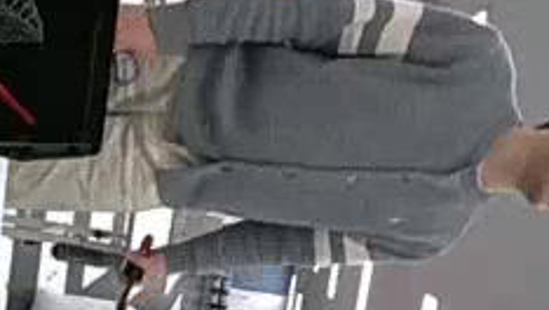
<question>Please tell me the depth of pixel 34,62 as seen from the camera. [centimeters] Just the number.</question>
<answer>50.1</answer>
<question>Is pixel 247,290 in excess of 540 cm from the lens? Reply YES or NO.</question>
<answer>YES</answer>
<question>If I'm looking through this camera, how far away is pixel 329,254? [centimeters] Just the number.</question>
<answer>106.1</answer>
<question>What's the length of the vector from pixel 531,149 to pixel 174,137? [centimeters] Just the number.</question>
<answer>64.4</answer>
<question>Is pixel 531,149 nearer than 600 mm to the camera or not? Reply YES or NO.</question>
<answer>NO</answer>
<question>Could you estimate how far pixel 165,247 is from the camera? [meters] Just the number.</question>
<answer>1.082</answer>
